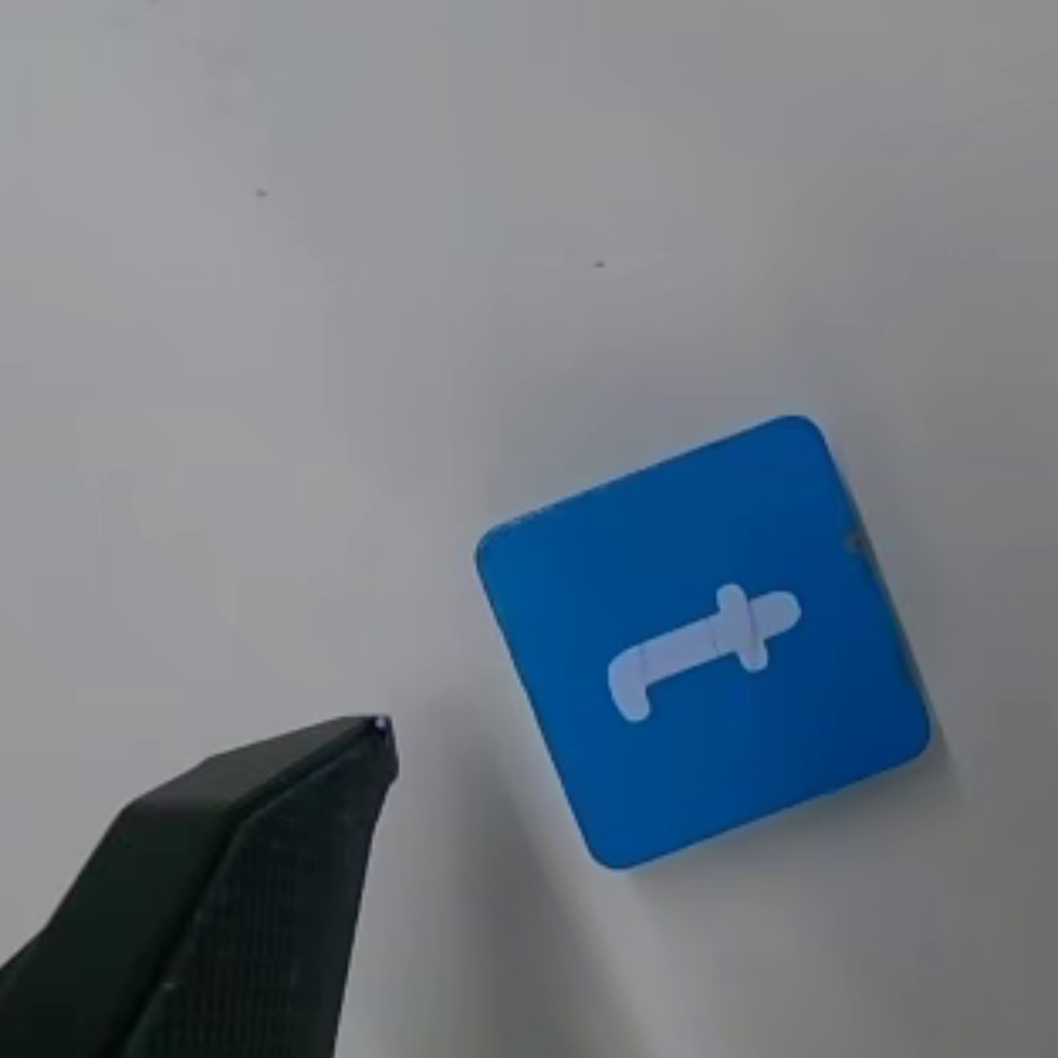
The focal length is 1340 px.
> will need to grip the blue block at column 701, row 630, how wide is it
about 3 cm
